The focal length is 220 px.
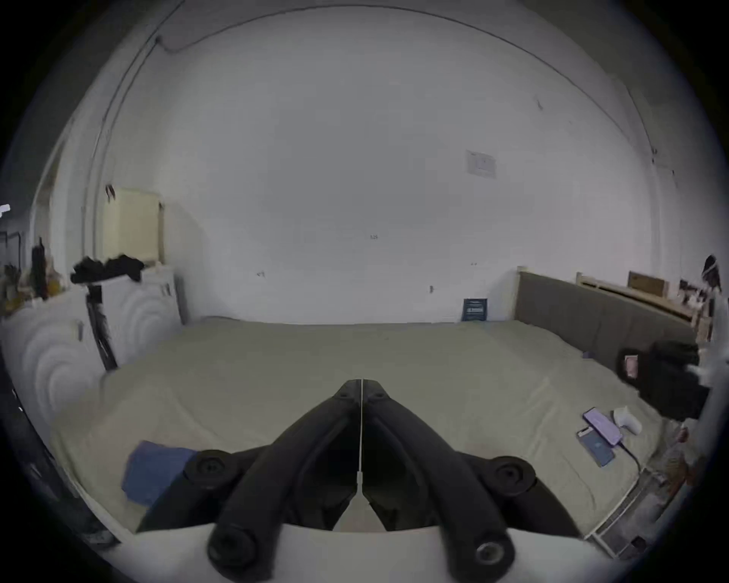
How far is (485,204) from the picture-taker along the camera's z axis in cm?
110.8

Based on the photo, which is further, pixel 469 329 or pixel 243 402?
pixel 469 329

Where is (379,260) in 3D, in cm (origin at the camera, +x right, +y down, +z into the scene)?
(7.7, -17.2, 115.2)

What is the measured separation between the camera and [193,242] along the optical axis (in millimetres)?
1064

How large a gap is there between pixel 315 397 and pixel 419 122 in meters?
1.441

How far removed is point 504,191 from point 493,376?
1145 mm

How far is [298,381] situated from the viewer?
613mm

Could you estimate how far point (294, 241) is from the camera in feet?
3.631

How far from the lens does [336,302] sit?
1.187 m

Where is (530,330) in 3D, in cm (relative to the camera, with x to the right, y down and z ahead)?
(88.3, 20.4, 91.7)

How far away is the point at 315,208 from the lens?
107.6 cm

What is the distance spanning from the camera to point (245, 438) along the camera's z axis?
364mm

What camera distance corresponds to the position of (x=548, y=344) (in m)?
0.730

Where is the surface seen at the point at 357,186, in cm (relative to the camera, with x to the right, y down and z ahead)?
(-3.9, -56.7, 106.3)

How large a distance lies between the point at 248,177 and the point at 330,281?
0.780 meters

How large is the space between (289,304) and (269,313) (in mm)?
139

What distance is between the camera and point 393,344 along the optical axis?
89.2cm

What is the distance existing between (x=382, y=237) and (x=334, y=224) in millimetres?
267

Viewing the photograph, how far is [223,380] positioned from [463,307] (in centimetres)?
127.1

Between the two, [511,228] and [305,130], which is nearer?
[305,130]
